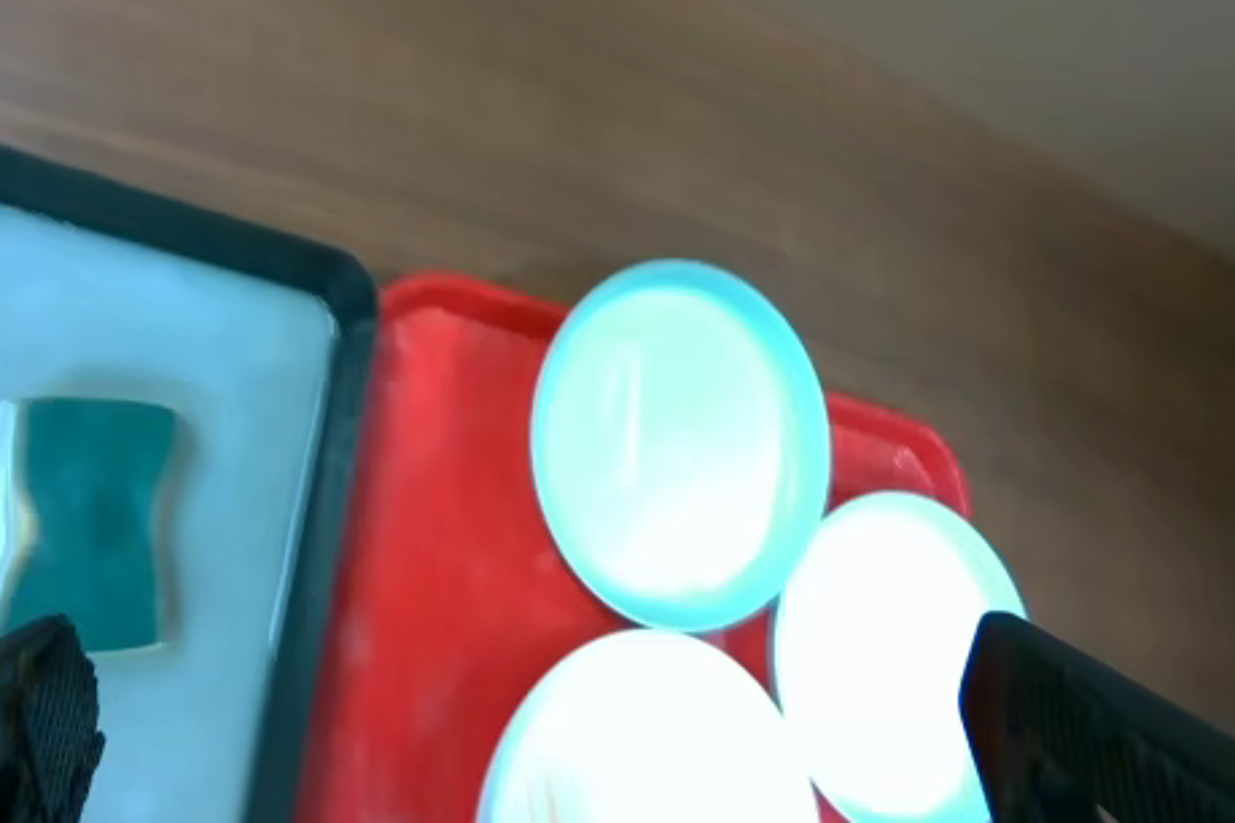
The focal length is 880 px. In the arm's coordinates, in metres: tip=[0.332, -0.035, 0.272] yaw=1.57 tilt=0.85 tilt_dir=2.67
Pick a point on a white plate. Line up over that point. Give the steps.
White plate: pixel (644, 749)
Going straight down, the gripper lands at: (187, 615)
Error right in the picture ≈ 0.207 m
Error up in the picture ≈ -0.059 m
Picture right, in the arm's axes = (cos(yaw), sin(yaw)) = (cos(1.57), sin(1.57)) = (0.001, 1.000)
Picture up, in the arm's axes = (-sin(yaw), cos(yaw)) = (-1.000, 0.001)
Move = error right × picture right + error up × picture up = 0.207 × (0.001, 1.000) + (-0.059) × (-1.000, 0.001) = (0.059, 0.207) m
New position = tip + move = (0.332, -0.035) + (0.059, 0.207) = (0.391, 0.172) m
Distance to move = √(0.059² + 0.207²) = 0.215 m
Lined up before the move (within 0.02 m)? 0.215 ≥ 0.02, so no
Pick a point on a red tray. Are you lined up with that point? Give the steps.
Red tray: pixel (464, 609)
Going straight down, the gripper lands at: (187, 615)
Error right in the picture ≈ 0.117 m
Error up in the picture ≈ 0.003 m
Picture right, in the arm's axes = (cos(yaw), sin(yaw)) = (cos(1.57), sin(1.57)) = (0.001, 1.000)
Picture up, in the arm's axes = (-sin(yaw), cos(yaw)) = (-1.000, 0.001)
Move = error right × picture right + error up × picture up = 0.117 × (0.001, 1.000) + 0.003 × (-1.000, 0.001) = (-0.003, 0.117) m
New position = tip + move = (0.332, -0.035) + (-0.003, 0.117) = (0.329, 0.082) m
Distance to move = √((-0.003)² + 0.117²) = 0.117 m
Lined up (within 0.02 m)? 0.117 ≥ 0.02, so no
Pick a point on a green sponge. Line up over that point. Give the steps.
Green sponge: pixel (87, 447)
Going straight down, the gripper lands at: (187, 615)
Error right in the picture ≈ -0.044 m
Error up in the picture ≈ 0.058 m
Picture right, in the arm's axes = (cos(yaw), sin(yaw)) = (cos(1.57), sin(1.57)) = (0.001, 1.000)
Picture up, in the arm's axes = (-sin(yaw), cos(yaw)) = (-1.000, 0.001)
Move = error right × picture right + error up × picture up = -0.044 × (0.001, 1.000) + 0.058 × (-1.000, 0.001) = (-0.058, -0.044) m
New position = tip + move = (0.332, -0.035) + (-0.058, -0.044) = (0.274, -0.079) m
Distance to move = √((-0.058)² + (-0.044)²) = 0.073 m
Lined up before the move (within 0.02 m)? 0.073 ≥ 0.02, so no
